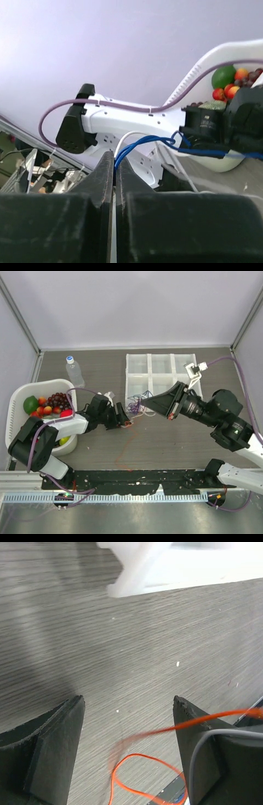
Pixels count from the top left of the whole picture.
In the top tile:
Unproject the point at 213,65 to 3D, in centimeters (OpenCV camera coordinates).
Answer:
(25.7, -20.8, 68.2)

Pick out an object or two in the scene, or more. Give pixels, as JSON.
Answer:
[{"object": "blue cable", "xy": [148, 140]}]

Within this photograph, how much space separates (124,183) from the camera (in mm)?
90

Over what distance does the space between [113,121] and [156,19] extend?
47.3cm

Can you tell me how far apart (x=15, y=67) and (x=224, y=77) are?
2.107 feet

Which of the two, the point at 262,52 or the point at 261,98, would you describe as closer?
the point at 261,98

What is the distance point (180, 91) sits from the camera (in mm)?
706

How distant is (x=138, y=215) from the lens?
0.108ft

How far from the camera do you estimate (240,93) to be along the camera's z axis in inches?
12.14

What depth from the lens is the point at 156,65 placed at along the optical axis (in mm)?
741

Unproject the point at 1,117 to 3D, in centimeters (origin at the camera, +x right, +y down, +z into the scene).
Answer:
(-45.0, -4.8, 71.2)

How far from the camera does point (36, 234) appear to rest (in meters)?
0.030

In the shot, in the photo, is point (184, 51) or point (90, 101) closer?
point (90, 101)

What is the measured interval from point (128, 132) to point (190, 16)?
520 millimetres

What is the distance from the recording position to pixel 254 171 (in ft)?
1.684

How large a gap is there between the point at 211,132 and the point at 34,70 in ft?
1.876

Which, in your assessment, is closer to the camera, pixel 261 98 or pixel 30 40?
pixel 261 98

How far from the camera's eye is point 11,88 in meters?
0.677
